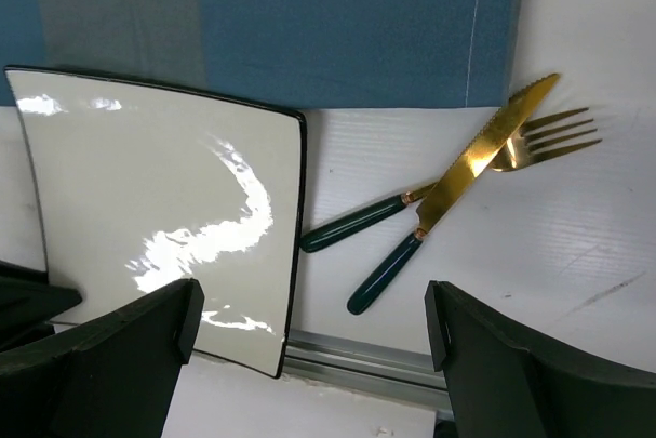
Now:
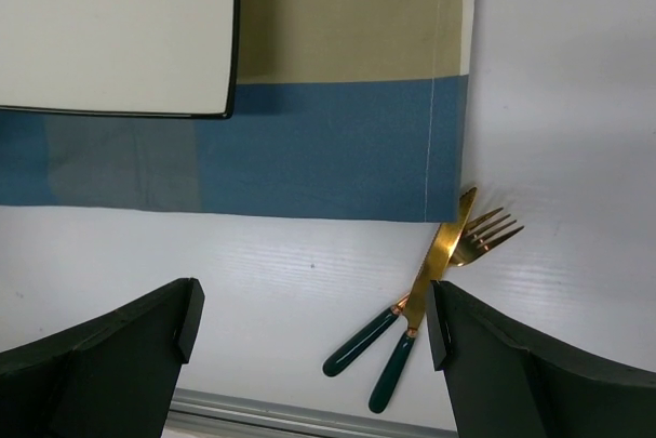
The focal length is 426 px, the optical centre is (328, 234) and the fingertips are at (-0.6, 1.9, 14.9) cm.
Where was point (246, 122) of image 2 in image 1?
out of view
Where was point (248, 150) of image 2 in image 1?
[258, 25]
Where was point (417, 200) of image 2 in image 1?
[457, 79]
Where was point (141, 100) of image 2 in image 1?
out of view
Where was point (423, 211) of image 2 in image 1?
[463, 93]
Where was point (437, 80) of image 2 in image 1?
out of view
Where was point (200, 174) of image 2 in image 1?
[206, 58]
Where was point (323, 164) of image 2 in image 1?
[345, 38]
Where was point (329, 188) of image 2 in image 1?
[351, 68]
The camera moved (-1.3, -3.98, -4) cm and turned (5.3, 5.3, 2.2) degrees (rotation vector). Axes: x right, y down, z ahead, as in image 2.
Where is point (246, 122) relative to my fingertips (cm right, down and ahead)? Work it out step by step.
Match in image 1: out of view, so can't triangulate
Estimated depth: about 28.9 cm
Right of the camera = (x - centre x) * depth / focal length = (246 - 328) * 28.9 / 426 = -5.6 cm
Down from the camera = (y - centre y) * depth / focal length = (122 - 234) * 28.9 / 426 = -7.6 cm
Offset = (right, down, depth) - fingertips = (-5.6, -7.6, 28.9) - (-0.6, 1.9, 14.9) = (-5.0, -9.5, 14.0) cm
Would the fingertips close on that exact spot? no
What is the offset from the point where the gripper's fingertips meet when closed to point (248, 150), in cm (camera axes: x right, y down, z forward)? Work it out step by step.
Match in image 1: (258, 25)
Lens distortion: small
Without the rotation = (258, 25) rotated by (-5.3, -5.3, -2.2) degrees = (213, 72)
Parallax in y = 72 - 150 = -78 px
Pixels from centre = 72 - 234 = -162 px
Depth = (focal length * move down - pixels from centre * move ahead) / parallax = (426 * (-3.98) - (-162) * (-4)) / (-78) = (-1695.48 - 648) / (-78) = -2343.48 / (-78) = 30.0 cm
Right of the camera = (x - centre x) * depth / focal length = (248 - 328) * 30.0 / 426 = -5.6 cm
Down from the camera = (y - centre y) * depth / focal length = (150 - 234) * 30.0 / 426 = -5.9 cm
Offset = (right, down, depth) - fingertips = (-5.6, -5.9, 30.0) - (-0.6, 1.9, 14.9) = (-5.0, -7.8, 15.1) cm
Would the fingertips close on that exact spot? no
